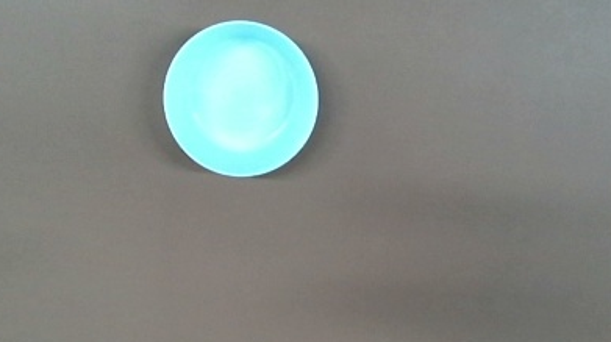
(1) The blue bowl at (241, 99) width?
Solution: 120 millimeters.
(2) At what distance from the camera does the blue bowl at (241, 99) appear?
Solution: 509 millimeters.
